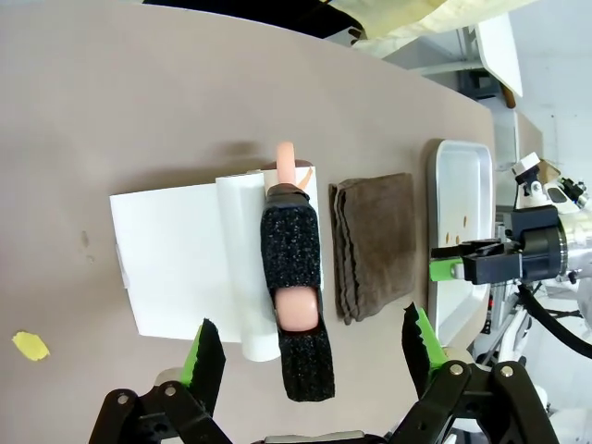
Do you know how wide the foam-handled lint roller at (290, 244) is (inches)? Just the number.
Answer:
0.8
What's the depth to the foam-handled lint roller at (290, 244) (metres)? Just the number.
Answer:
0.113
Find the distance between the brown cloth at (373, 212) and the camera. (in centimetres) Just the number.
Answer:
38.6
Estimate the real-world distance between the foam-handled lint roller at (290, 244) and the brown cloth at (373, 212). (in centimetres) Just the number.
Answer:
28.9
